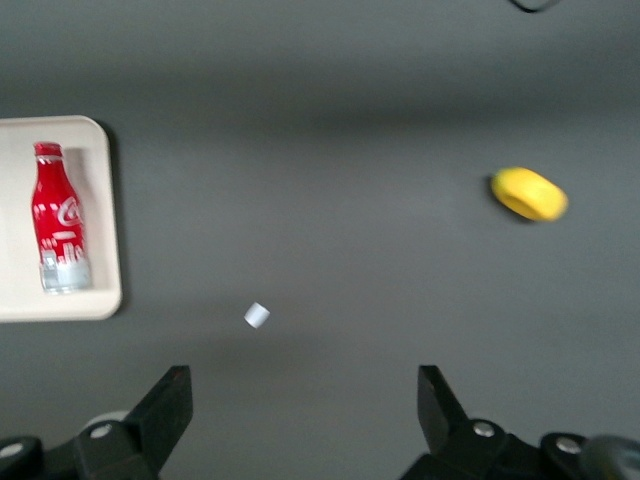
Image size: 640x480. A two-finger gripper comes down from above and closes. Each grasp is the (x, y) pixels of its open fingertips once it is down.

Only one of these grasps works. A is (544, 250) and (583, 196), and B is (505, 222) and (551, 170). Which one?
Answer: B

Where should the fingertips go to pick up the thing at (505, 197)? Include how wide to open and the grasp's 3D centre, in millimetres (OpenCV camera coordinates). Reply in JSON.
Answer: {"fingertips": [[508, 216], [539, 172]], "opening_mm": 66, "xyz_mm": [250, -58, 480]}

